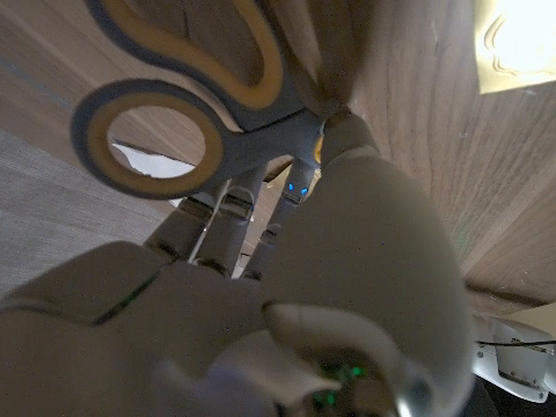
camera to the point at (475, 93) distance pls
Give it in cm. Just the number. 10.6
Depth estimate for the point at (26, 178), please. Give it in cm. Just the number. 43.3
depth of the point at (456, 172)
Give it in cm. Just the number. 15.4
